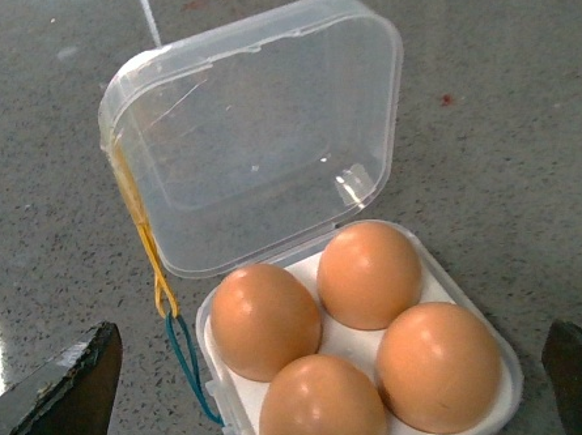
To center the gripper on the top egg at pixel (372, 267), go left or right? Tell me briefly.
Hmm, right.
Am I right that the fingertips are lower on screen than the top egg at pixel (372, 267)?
Yes.
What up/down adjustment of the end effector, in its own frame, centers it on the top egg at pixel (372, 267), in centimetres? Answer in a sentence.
It's 4.4 cm down.
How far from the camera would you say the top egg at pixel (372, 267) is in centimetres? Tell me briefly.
About 19.6 cm.
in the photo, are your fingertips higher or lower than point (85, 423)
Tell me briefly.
In the photo, the fingertips appear higher than point (85, 423).
